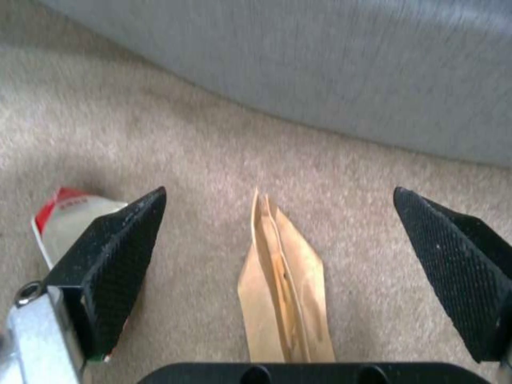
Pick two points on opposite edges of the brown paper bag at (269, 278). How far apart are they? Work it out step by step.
True span ≈ 9.9 cm
Opposite edges: (238, 283), (322, 272)
Span in the image = sqrt((322 - 238)^2 + (283 - 272)^2) = 85 px
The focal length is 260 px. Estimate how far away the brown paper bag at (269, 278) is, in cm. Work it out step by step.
Distance from the camera = focal length * true span / span in the image = 260 * 9.9 / 85 = 30.3 cm
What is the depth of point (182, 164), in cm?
34.7
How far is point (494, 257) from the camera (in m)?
0.073
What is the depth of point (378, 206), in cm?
32.6
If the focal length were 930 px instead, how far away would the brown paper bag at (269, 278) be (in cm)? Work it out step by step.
Distance from the camera = focal length * true span / span in the image = 930 * 9.9 / 85 = 108.3 cm
